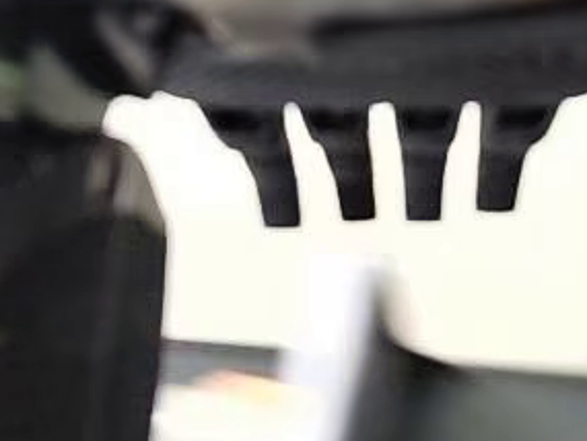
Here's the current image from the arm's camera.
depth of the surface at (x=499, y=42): 6cm
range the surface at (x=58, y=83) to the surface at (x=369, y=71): 3cm
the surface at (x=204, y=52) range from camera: 7cm
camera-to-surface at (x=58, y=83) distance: 6cm
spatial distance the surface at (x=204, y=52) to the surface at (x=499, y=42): 3cm
